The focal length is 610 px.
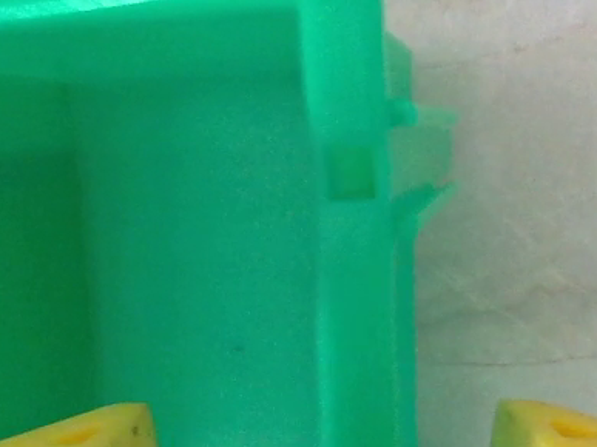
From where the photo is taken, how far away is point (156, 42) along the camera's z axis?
117mm

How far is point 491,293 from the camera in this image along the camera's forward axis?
0.149m

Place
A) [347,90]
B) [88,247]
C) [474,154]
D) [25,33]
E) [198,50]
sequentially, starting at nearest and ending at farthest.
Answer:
[347,90] < [25,33] < [198,50] < [474,154] < [88,247]

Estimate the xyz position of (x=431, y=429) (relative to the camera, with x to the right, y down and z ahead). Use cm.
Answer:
(3.5, 5.4, 16.0)

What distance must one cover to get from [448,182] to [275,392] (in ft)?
0.248

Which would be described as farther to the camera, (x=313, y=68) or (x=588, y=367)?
(x=588, y=367)

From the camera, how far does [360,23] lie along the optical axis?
7.3cm

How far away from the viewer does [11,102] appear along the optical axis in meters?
0.150

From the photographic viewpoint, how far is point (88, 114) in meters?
0.173

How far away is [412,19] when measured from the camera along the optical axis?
0.146 m

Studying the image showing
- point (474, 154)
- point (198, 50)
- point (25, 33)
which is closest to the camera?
point (25, 33)

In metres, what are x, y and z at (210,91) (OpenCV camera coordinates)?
(-0.024, -0.036, 0.165)

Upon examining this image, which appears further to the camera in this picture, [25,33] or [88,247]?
[88,247]

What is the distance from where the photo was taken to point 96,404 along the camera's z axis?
0.184 metres

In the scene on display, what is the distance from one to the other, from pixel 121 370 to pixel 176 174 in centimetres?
6.4

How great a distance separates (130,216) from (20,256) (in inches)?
1.33

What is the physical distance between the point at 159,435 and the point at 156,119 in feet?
0.312

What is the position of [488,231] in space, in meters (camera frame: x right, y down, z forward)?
(0.046, 0.002, 0.147)

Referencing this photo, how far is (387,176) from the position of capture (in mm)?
76

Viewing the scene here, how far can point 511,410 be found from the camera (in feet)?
0.279

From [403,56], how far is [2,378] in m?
0.126

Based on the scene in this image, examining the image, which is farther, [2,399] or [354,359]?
[2,399]

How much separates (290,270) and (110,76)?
72mm
